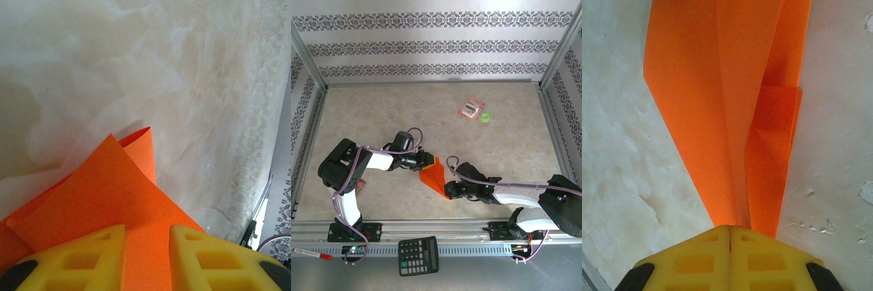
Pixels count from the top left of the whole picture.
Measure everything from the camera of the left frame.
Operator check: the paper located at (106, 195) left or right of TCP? left
